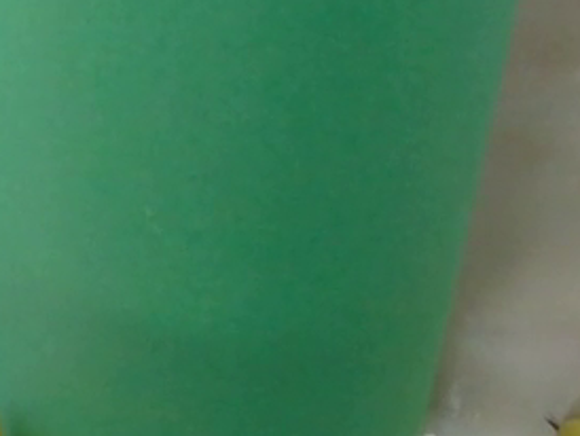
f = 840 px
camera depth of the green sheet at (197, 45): 73 millimeters
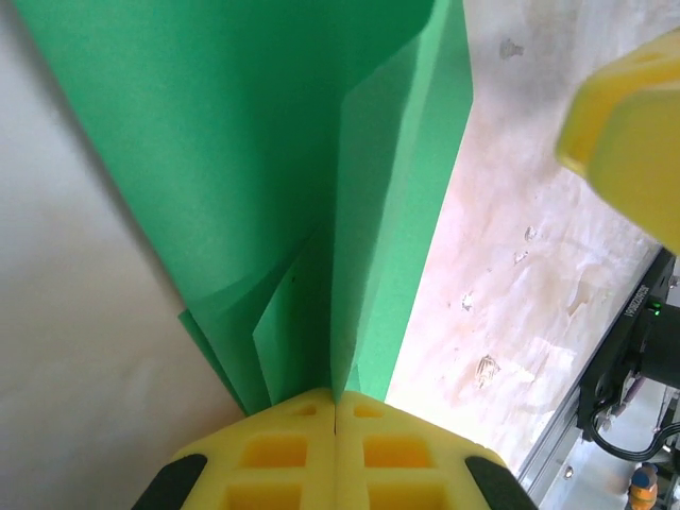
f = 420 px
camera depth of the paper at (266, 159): 75 millimeters
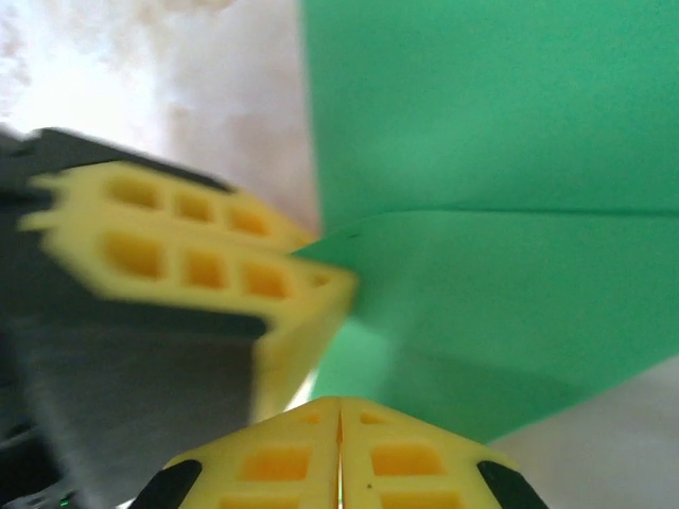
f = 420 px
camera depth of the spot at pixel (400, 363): 99 millimeters
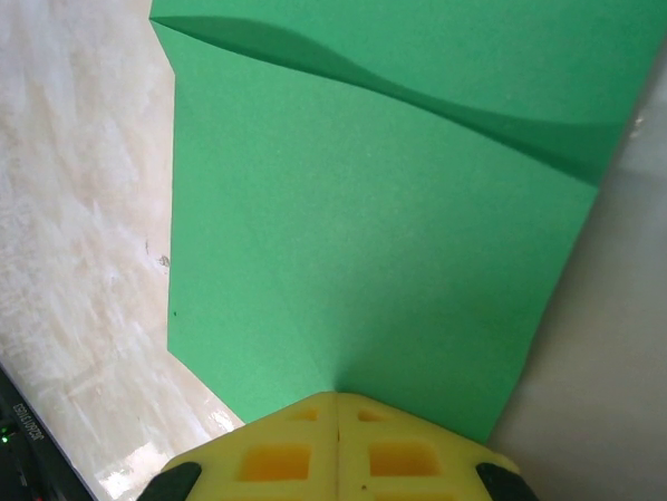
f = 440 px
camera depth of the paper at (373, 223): 75 millimeters
